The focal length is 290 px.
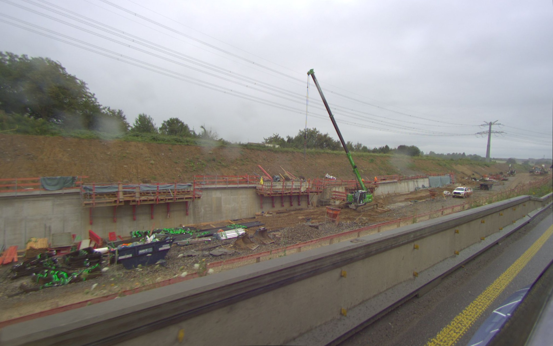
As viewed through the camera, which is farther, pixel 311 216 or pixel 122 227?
pixel 311 216

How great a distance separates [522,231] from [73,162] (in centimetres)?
3742

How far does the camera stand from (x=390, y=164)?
248 feet

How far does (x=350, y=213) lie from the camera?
1432 inches

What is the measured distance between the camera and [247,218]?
32.0 metres

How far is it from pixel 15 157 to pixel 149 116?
47525mm

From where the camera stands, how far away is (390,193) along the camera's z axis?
6007cm

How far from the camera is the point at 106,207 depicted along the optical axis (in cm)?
2805

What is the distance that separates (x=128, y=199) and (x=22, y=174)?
35.3 feet

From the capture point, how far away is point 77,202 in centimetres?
2666

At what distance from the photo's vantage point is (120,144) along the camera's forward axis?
3761cm

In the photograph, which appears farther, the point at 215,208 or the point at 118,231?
the point at 215,208

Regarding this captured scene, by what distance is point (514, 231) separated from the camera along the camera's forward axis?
6962 millimetres

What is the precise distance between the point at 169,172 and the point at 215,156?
382 inches

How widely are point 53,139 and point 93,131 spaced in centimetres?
849

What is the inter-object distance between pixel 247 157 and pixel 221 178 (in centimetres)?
931

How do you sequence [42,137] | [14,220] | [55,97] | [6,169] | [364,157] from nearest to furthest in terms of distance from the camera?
1. [14,220]
2. [6,169]
3. [42,137]
4. [55,97]
5. [364,157]

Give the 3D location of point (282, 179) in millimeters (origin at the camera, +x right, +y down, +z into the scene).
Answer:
(1460, 1513, 45246)

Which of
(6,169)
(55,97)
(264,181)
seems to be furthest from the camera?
(55,97)

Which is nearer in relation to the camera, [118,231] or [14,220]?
[14,220]

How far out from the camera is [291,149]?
5845cm

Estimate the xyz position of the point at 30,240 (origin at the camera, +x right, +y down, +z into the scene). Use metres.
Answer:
(-17.30, 4.84, 20.42)

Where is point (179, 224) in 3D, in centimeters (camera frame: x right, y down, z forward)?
(-1047, 593, 3216)
